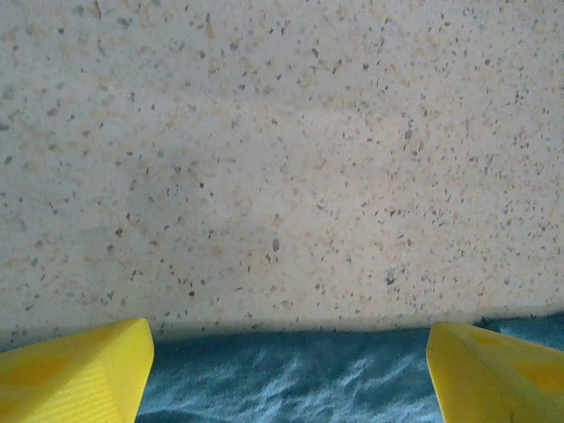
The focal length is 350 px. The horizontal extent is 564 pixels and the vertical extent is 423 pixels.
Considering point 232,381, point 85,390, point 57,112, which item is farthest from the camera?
point 232,381

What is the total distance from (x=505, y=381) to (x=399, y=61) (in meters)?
0.146

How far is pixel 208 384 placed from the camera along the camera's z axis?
0.143 m

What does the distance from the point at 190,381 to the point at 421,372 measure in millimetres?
110

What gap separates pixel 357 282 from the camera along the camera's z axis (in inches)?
6.72

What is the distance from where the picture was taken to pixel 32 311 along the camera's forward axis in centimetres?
12.9

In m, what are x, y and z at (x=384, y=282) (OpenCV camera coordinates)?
(0.052, 0.036, 0.175)

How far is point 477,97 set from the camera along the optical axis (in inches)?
7.17

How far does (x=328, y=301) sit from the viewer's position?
0.547 feet

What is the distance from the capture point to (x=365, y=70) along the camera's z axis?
0.161 m

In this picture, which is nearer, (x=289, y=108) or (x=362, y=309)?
(x=289, y=108)

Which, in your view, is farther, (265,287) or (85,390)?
(265,287)

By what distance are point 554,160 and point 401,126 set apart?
110mm

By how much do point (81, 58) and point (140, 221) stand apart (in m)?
0.063

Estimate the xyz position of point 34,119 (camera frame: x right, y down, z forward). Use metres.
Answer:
(-0.087, -0.033, 0.123)

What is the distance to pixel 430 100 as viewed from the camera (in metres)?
0.173

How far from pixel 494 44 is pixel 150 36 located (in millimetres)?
171

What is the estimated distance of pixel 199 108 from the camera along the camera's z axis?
0.459 ft

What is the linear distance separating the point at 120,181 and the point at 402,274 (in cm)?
13.8

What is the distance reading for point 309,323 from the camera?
0.165 metres

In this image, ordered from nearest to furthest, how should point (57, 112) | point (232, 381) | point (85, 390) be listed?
point (85, 390) → point (57, 112) → point (232, 381)

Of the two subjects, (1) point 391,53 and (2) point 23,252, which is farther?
(1) point 391,53

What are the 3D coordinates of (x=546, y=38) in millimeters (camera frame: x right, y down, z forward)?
(147, -97, 193)
